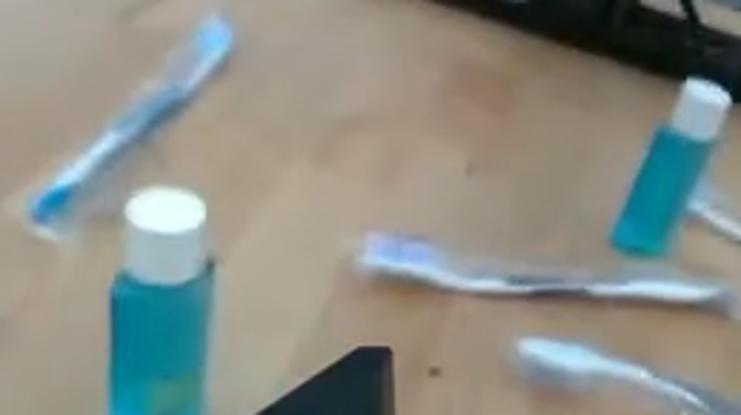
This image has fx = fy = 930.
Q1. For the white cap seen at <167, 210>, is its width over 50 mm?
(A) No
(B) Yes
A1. (A) No

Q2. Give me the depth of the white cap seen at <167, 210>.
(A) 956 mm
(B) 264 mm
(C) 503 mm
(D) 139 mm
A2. (B) 264 mm

